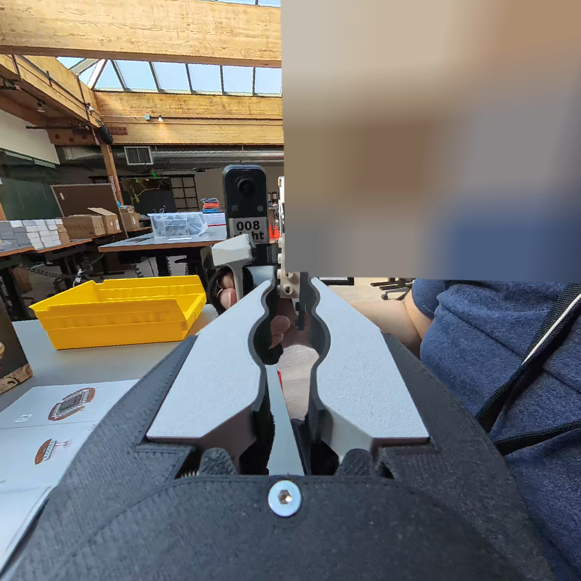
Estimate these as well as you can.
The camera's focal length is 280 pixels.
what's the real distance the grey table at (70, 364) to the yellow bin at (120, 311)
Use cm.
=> About 12.9 cm.
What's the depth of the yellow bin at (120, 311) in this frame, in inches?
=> The depth is 22.4 in.
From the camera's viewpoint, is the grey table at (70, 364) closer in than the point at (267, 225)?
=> no
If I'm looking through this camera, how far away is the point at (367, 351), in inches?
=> About 3.4 in from the camera.
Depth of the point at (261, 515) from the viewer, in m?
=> 0.046 m or so.
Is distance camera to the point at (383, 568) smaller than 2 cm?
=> no
